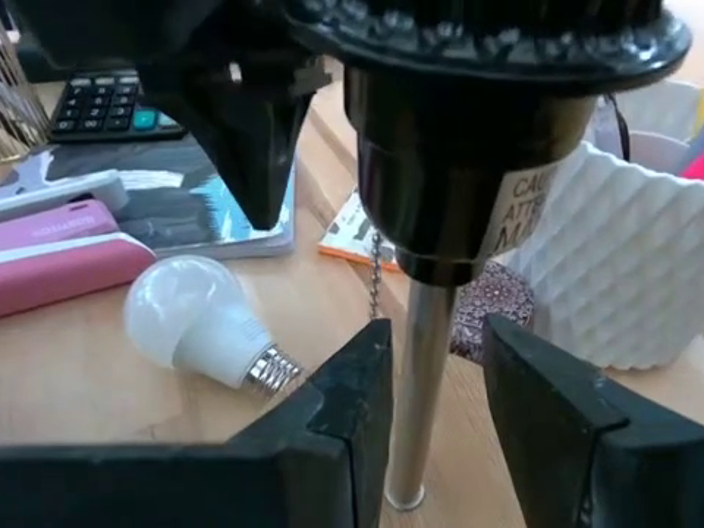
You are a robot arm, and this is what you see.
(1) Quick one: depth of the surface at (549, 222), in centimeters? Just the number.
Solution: 21.8
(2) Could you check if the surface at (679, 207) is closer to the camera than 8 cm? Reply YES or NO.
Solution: NO.
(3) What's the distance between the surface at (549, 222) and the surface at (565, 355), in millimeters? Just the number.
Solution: 154
